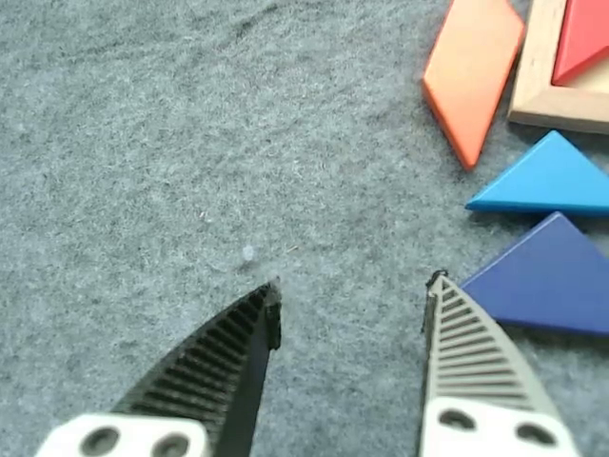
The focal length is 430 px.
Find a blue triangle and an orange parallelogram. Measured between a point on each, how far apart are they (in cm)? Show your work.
Blue triangle: pixel (547, 175), depth ≈ 12.9 cm
Orange parallelogram: pixel (473, 71), depth ≈ 13.9 cm
Difference across the image ≈ 3.9 cm
Depth difference = 13.9 - 12.9 = 1.0 cm
Distance = √(difference across the image² + depth difference²) = √(3.9² + 1.0²) = 4.0 cm
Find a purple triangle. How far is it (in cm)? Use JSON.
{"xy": [542, 280], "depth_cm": 12.3}
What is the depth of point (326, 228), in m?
0.15
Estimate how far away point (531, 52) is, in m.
0.14
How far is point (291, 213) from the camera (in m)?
0.16
